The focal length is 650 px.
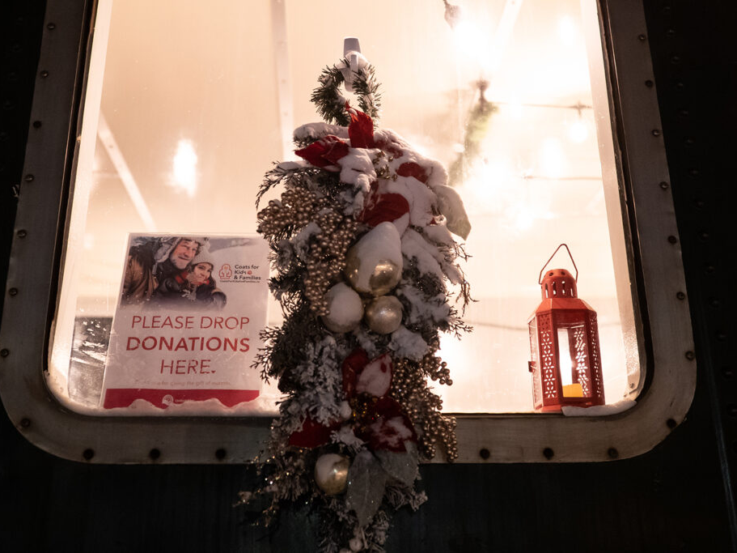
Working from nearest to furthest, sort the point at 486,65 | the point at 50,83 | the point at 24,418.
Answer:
the point at 24,418, the point at 50,83, the point at 486,65

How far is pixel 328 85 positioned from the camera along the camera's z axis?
3.64 feet

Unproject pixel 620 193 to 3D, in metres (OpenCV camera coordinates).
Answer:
(0.50, -0.16, 1.30)

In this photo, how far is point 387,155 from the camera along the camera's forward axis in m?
1.05

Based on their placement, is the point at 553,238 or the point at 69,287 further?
the point at 553,238

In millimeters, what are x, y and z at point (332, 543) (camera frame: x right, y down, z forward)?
(-52, 378, 924)

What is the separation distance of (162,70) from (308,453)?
0.97 meters

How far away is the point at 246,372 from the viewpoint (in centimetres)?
115

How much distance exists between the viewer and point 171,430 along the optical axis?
1.06 metres

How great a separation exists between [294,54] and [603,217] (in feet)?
2.62

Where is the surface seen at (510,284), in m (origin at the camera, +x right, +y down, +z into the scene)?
(0.29, 0.02, 1.36)

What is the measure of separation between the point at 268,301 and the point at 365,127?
1.50 ft

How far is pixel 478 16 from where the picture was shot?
1.50m

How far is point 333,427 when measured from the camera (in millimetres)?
901

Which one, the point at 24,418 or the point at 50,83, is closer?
the point at 24,418

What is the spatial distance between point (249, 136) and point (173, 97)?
0.19 meters

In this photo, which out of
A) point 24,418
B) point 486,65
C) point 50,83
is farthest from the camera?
point 486,65

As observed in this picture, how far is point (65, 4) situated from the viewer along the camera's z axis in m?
1.29

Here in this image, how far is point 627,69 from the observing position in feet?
4.50

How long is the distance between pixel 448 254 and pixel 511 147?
1.70ft

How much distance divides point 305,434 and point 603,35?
42.2 inches

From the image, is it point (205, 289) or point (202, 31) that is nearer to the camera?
point (205, 289)

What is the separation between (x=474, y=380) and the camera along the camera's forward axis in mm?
1253
